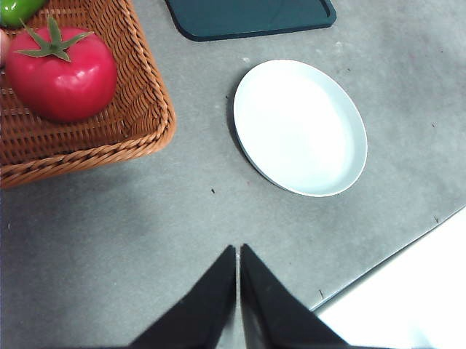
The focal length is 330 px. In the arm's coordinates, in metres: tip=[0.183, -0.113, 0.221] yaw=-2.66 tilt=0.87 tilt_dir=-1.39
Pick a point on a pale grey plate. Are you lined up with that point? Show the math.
Pale grey plate: at (299, 127)
Going straight down, the gripper lands at: (166, 304)
Offset right in the image ≈ 0.148 m
Offset up in the image ≈ 0.215 m
Image right, in the arm's axes = (cos(yaw), sin(yaw)) = (cos(-2.66), sin(-2.66)) = (-0.886, -0.463)
Image up, in the arm's axes = (-sin(yaw), cos(yaw)) = (0.463, -0.886)
Move = offset right * image right + offset up * image up = 0.148 * (-0.886, -0.463) + 0.215 * (0.463, -0.886) = (-0.032, -0.259) m
Target = tip + move = (0.183, -0.113) + (-0.032, -0.259) = (0.151, -0.372) m
Length of the move = sqrt((-0.032)^2 + (-0.259)^2) = 0.261 m
Lined up (within 0.02 m)? 0.261 >= 0.02, so no
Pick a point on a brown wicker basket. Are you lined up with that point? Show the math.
Brown wicker basket: at (146, 109)
Going straight down, the gripper lands at: (166, 304)
Offset right in the image ≈ -0.041 m
Offset up in the image ≈ 0.163 m
Image right, in the arm's axes = (cos(yaw), sin(yaw)) = (cos(-2.66), sin(-2.66)) = (-0.886, -0.463)
Image up, in the arm's axes = (-sin(yaw), cos(yaw)) = (0.463, -0.886)
Move = offset right * image right + offset up * image up = -0.041 * (-0.886, -0.463) + 0.163 * (0.463, -0.886) = (0.112, -0.125) m
Target = tip + move = (0.183, -0.113) + (0.112, -0.125) = (0.295, -0.238) m
Length of the move = sqrt(0.112^2 + (-0.125)^2) = 0.168 m
Lined up (within 0.02 m)? 0.168 >= 0.02, so no
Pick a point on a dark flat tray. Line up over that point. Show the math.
Dark flat tray: at (252, 16)
Going straight down, the gripper lands at: (166, 304)
Offset right in the image ≈ 0.080 m
Offset up in the image ≈ 0.373 m
Image right, in the arm's axes = (cos(yaw), sin(yaw)) = (cos(-2.66), sin(-2.66)) = (-0.886, -0.463)
Image up, in the arm's axes = (-sin(yaw), cos(yaw)) = (0.463, -0.886)
Move = offset right * image right + offset up * image up = 0.080 * (-0.886, -0.463) + 0.373 * (0.463, -0.886) = (0.102, -0.368) m
Target = tip + move = (0.183, -0.113) + (0.102, -0.368) = (0.285, -0.481) m
Length of the move = sqrt(0.102^2 + (-0.368)^2) = 0.382 m
Lined up before moving (within 0.02 m)? 0.382 >= 0.02, so no
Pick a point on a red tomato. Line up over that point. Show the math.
Red tomato: at (62, 72)
Going straight down, the gripper lands at: (166, 304)
Offset right in the image ≈ -0.106 m
Offset up in the image ≈ 0.156 m
Image right, in the arm's axes = (cos(yaw), sin(yaw)) = (cos(-2.66), sin(-2.66)) = (-0.886, -0.463)
Image up, in the arm's axes = (-sin(yaw), cos(yaw)) = (0.463, -0.886)
Move = offset right * image right + offset up * image up = -0.106 * (-0.886, -0.463) + 0.156 * (0.463, -0.886) = (0.166, -0.089) m
Target = tip + move = (0.183, -0.113) + (0.166, -0.089) = (0.349, -0.202) m
Length of the move = sqrt(0.166^2 + (-0.089)^2) = 0.188 m
Lined up before moving (within 0.02 m)? 0.188 >= 0.02, so no
